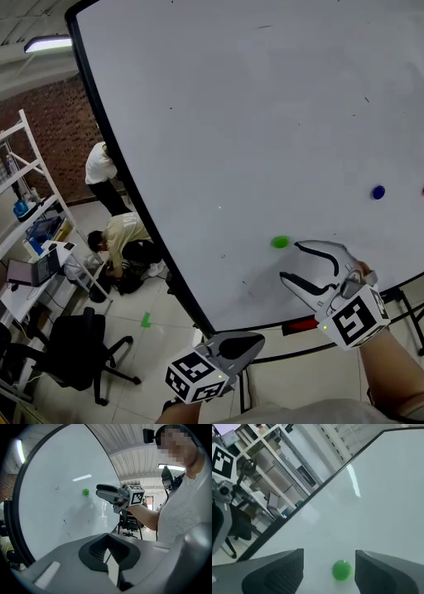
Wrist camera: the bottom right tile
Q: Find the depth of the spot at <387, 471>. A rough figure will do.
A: The picture puts the spot at <387, 471> at a depth of 22 centimetres.
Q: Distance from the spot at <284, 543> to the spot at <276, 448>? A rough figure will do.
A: Measured point to point, the spot at <276, 448> and the spot at <284, 543> are 214 centimetres apart.
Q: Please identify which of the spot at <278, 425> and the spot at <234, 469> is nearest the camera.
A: Comparing how far the spot at <278, 425> and the spot at <234, 469> are from the camera, the nearer is the spot at <234, 469>.
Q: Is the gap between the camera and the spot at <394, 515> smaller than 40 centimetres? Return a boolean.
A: True
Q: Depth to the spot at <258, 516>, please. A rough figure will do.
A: Along the camera's viewing axis, the spot at <258, 516> is 212 centimetres out.
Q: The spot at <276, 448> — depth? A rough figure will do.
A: The distance from the camera to the spot at <276, 448> is 184 centimetres.
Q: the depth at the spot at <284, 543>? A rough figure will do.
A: The camera sees the spot at <284, 543> at a depth of 27 centimetres.
